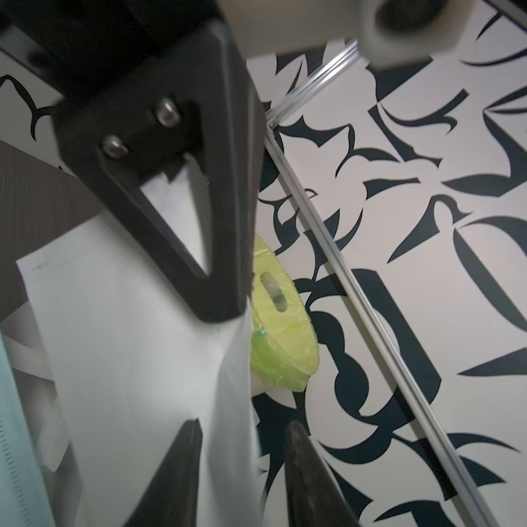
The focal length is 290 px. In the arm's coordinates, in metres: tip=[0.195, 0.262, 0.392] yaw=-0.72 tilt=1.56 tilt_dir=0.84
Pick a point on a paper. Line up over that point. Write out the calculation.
Paper: at (148, 368)
Spot straight below the gripper: (220, 452)
Error right in the image ≈ -0.032 m
Error up in the image ≈ 0.014 m
Image right, in the arm's axes = (cos(yaw), sin(yaw)) = (cos(-0.72), sin(-0.72)) = (0.752, -0.659)
Image up, in the arm's axes = (-sin(yaw), cos(yaw)) = (0.659, 0.752)
Move = error right × image right + error up × image up = -0.032 × (0.752, -0.659) + 0.014 × (0.659, 0.752) = (-0.015, 0.032) m
New position = tip + move = (0.195, 0.262) + (-0.015, 0.032) = (0.180, 0.294) m
Length of the move = √((-0.015)² + 0.032²) = 0.035 m
Lined up before the move (within 0.02 m)? 0.035 ≥ 0.02, so no
